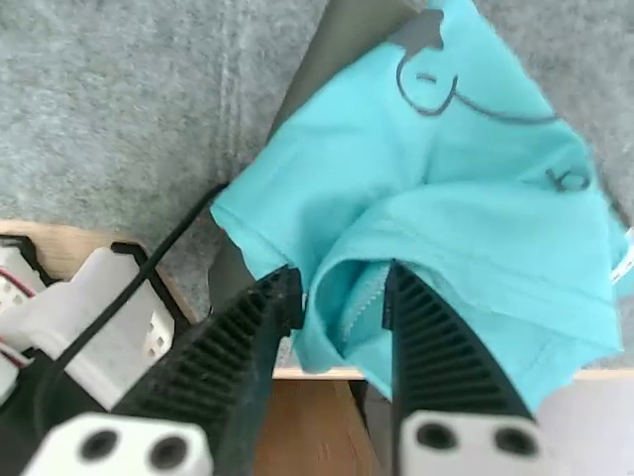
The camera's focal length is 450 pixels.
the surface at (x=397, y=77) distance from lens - 0.18 meters
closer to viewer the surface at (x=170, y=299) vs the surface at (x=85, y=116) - The surface at (x=85, y=116)
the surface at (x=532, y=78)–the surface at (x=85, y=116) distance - 0.23 meters
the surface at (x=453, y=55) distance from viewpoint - 0.18 meters
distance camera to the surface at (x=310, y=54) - 0.20 meters
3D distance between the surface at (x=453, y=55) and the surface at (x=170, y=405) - 0.16 meters
